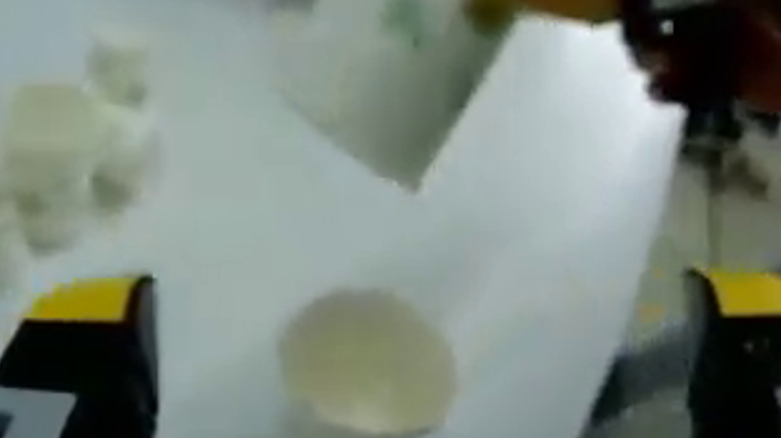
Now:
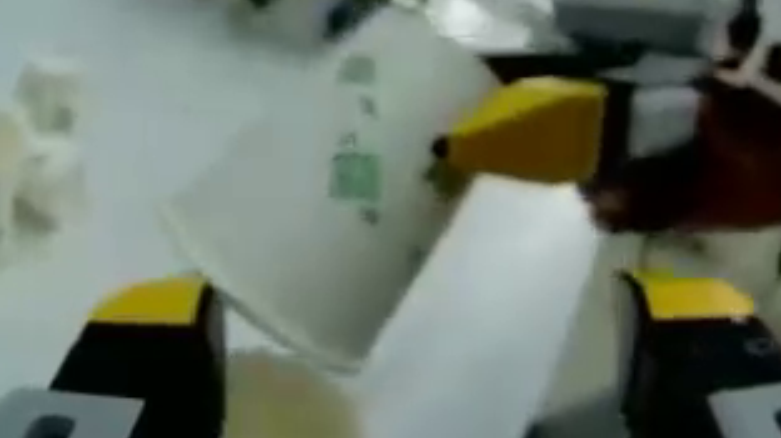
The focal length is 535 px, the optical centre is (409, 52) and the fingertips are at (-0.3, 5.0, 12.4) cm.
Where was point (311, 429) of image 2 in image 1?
[400, 366]
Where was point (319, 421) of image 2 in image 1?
[408, 357]
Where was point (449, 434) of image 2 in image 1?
[534, 372]
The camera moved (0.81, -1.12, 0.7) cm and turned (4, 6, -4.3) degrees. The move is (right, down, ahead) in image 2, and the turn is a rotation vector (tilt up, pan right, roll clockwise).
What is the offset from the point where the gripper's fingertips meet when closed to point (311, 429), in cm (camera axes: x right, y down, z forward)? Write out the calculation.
Same point in image 1: (400, 366)
Lens distortion: too large to triangulate
Depth ≈ 17.1 cm
Right of the camera ≈ -3.9 cm
Down from the camera ≈ 15.0 cm
Offset = (right, down, depth) - fingertips = (-3.9, 15.0, 17.1) - (-0.3, 5.0, 12.4) = (-3.6, 10.0, 4.7) cm
Would the fingertips close on that exact spot? no
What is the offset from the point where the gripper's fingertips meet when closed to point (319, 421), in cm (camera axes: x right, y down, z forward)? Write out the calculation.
Same point in image 1: (408, 357)
Lens distortion: too large to triangulate
Depth ≈ 17.7 cm
Right of the camera ≈ -3.7 cm
Down from the camera ≈ 15.0 cm
Offset = (right, down, depth) - fingertips = (-3.7, 15.0, 17.7) - (-0.3, 5.0, 12.4) = (-3.4, 10.0, 5.3) cm
Would the fingertips close on that exact spot? no
